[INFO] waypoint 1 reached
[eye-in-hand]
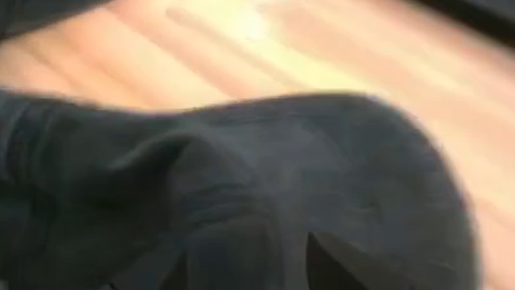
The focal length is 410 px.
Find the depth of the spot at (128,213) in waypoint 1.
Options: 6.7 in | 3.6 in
6.7 in
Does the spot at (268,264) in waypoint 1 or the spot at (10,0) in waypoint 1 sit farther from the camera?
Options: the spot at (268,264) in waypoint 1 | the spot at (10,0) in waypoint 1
the spot at (10,0) in waypoint 1
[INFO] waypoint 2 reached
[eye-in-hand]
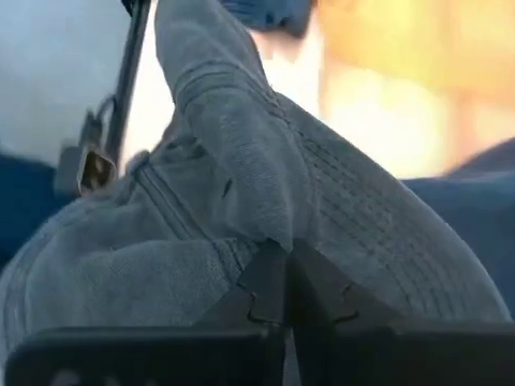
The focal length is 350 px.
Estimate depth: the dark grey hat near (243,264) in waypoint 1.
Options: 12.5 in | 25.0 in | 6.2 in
6.2 in
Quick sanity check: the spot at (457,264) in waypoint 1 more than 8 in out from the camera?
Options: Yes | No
No
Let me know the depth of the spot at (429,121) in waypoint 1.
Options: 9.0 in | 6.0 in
9.0 in
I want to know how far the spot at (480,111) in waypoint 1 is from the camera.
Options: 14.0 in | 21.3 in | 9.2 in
9.2 in
